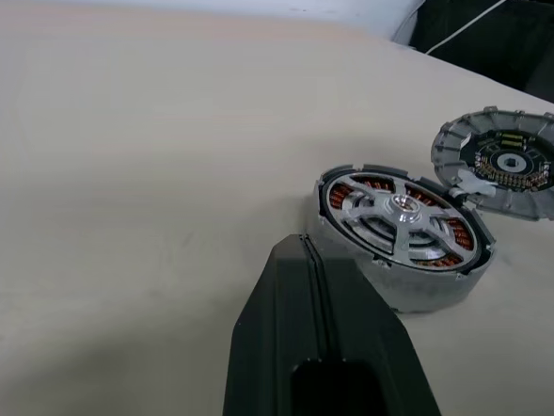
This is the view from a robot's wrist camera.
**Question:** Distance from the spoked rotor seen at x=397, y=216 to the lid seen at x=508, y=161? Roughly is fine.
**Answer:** around 79 millimeters

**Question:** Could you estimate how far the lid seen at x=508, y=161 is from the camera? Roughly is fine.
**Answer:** around 204 millimeters

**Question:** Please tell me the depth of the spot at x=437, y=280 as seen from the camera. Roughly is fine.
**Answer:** around 155 millimeters

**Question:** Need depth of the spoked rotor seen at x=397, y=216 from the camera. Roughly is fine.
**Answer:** around 182 millimeters

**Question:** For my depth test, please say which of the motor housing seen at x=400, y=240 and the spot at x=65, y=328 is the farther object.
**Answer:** the motor housing seen at x=400, y=240

